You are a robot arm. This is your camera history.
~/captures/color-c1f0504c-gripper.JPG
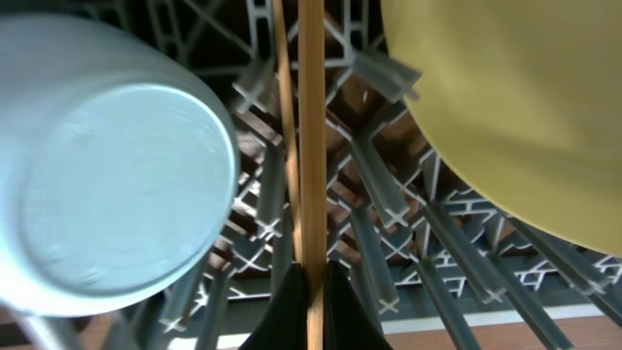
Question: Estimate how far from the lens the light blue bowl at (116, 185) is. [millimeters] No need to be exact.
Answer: 106 millimetres.

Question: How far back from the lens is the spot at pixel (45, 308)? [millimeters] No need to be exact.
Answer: 105 millimetres.

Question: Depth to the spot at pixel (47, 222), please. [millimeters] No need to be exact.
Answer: 92 millimetres.

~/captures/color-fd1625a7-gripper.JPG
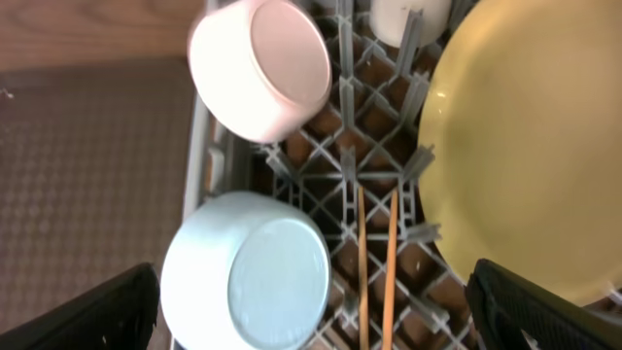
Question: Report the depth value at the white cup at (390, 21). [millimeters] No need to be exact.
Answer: 290 millimetres.

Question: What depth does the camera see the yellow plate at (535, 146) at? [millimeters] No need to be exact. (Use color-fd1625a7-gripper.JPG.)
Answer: 191 millimetres.

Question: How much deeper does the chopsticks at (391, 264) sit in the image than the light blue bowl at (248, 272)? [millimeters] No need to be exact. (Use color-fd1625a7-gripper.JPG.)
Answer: 72 millimetres.

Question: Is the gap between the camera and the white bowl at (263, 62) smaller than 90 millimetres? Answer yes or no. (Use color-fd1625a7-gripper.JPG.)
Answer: No.

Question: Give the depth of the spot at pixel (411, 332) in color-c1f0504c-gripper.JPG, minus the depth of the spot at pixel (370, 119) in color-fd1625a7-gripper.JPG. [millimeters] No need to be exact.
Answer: -43 millimetres.

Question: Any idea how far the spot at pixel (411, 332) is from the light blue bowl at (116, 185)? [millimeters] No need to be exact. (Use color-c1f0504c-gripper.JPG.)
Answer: 260 millimetres.

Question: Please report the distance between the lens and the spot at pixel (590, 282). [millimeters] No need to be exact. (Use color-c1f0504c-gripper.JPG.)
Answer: 161 millimetres.

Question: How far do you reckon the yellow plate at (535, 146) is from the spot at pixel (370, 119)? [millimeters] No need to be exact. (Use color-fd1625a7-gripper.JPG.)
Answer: 148 millimetres.

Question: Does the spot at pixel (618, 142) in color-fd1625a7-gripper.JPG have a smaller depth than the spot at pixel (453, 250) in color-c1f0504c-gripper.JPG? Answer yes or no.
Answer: Yes.

